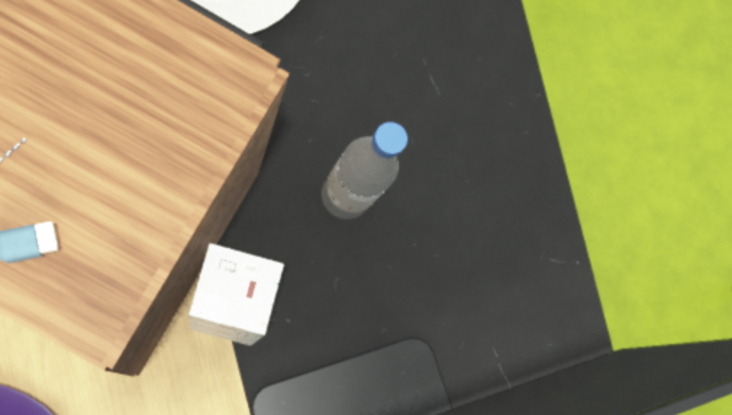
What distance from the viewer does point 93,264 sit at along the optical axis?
0.60m

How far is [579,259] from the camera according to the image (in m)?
1.04

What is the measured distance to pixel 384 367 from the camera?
3.109 ft

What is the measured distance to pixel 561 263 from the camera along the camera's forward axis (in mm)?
1030

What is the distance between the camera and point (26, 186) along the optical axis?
1.990 ft

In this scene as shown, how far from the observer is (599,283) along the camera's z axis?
77.48 inches

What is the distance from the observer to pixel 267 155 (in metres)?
0.98

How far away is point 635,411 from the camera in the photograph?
0.54 metres

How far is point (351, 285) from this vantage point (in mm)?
970
